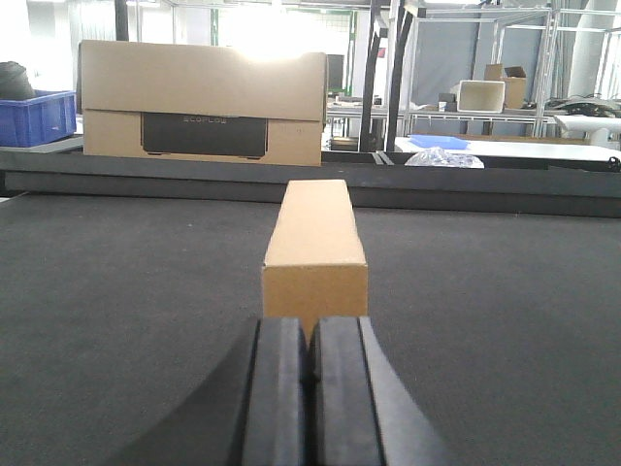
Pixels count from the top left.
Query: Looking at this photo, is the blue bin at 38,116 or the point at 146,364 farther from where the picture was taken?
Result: blue bin at 38,116
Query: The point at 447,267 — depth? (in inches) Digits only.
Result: 26.2
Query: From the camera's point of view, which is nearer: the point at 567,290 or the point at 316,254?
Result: point at 316,254
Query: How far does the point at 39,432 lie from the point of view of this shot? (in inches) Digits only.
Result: 13.1
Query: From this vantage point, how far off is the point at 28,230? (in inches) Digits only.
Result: 29.9
